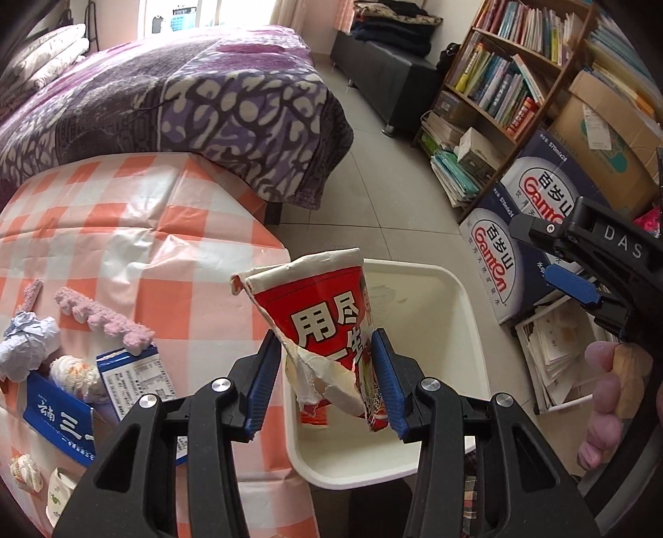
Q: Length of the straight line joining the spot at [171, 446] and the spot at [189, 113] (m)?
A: 0.425 m
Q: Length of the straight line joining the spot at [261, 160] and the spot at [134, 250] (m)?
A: 0.242 m
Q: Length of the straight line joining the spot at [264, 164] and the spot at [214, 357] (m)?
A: 0.306 m
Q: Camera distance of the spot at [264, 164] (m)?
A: 0.373 m
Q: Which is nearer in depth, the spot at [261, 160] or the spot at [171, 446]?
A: the spot at [171, 446]
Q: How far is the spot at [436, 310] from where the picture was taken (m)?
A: 0.323 m
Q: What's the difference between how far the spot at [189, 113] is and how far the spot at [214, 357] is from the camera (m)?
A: 0.112 m
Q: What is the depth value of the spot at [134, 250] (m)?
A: 0.207 m
